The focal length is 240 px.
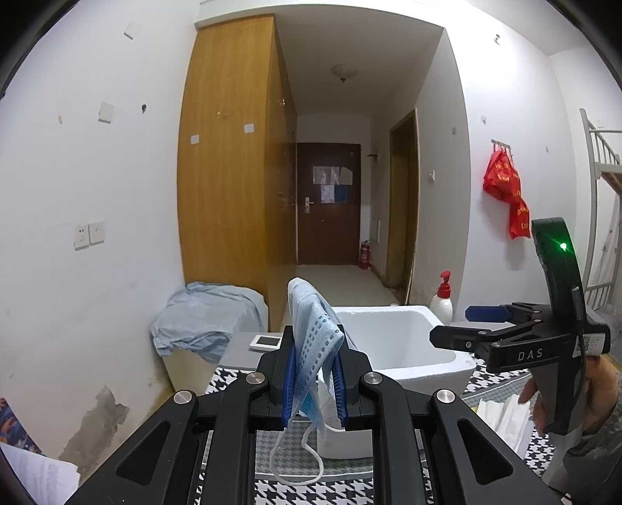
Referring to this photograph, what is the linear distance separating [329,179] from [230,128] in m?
2.673

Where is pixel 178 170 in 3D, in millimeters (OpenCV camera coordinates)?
(-859, -640, 1258)

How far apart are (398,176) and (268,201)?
6.052ft

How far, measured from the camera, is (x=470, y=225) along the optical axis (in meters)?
1.251

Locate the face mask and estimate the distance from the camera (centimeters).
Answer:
(315, 334), 9.0 centimeters

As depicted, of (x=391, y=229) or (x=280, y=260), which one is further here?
(x=391, y=229)

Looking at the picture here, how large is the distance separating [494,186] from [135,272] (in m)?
2.055

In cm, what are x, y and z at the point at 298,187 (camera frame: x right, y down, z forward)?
(-23.3, -135.2, 371.6)

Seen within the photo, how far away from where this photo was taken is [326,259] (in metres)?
4.040

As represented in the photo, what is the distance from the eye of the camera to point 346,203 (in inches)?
149.13

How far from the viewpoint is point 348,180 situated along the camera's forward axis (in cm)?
368.3

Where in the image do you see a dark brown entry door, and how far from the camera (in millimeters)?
(329, 202), 3787 millimeters

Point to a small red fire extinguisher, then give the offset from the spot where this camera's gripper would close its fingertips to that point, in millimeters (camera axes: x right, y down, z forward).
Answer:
[364,255], offset (845, -284, 3691)

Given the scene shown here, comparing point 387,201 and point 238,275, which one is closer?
point 238,275

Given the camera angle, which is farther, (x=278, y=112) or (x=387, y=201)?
(x=387, y=201)

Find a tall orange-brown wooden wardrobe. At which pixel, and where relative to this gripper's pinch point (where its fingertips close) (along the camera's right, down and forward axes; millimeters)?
(229, 163), offset (-491, -668, 1130)

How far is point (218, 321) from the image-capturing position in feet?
3.618

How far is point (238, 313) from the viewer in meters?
1.199

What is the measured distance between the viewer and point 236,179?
1290 millimetres

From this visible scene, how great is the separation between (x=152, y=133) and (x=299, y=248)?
3147 millimetres

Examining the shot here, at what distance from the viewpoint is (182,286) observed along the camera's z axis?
56.47 inches
